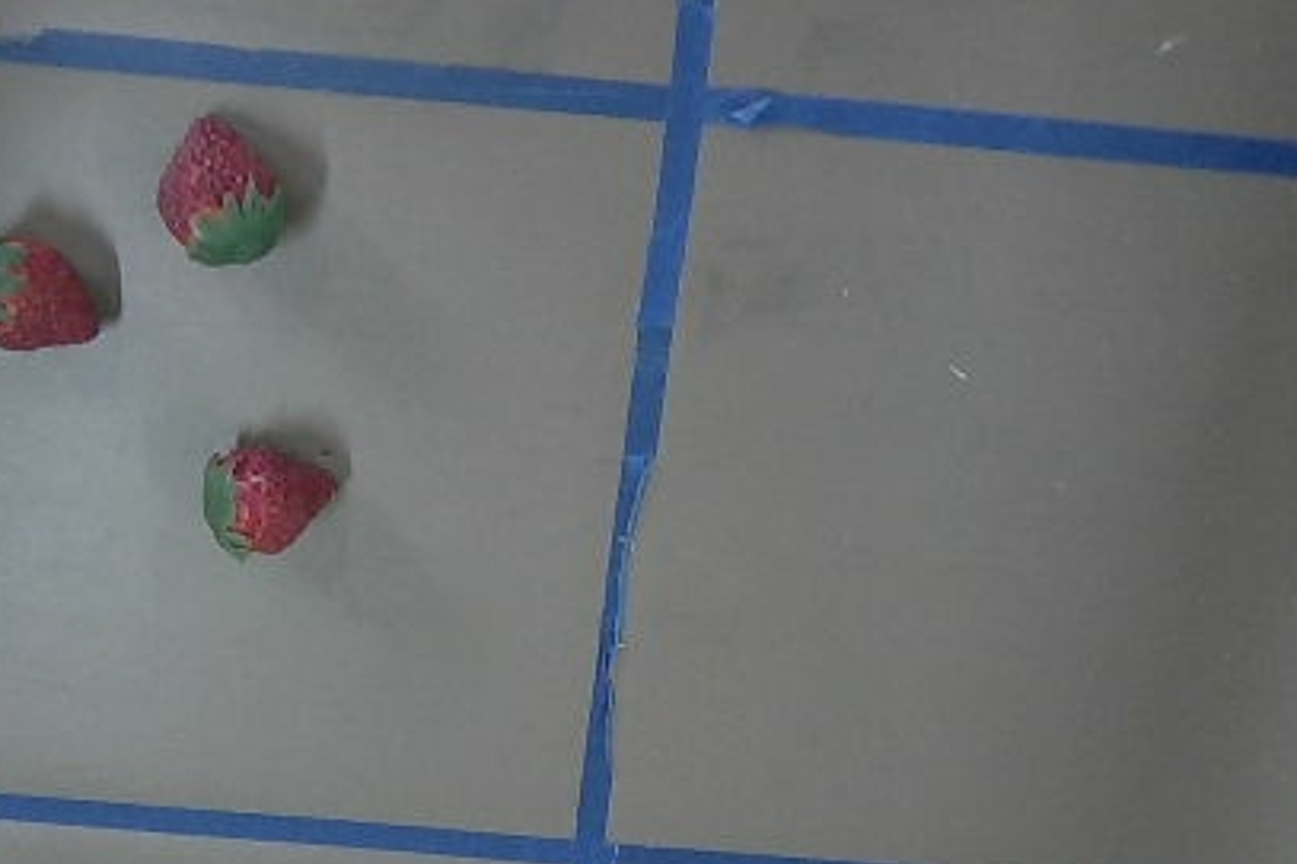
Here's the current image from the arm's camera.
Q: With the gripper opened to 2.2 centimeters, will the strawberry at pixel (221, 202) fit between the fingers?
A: no
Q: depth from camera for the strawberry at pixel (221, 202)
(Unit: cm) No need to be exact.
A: 38 centimeters
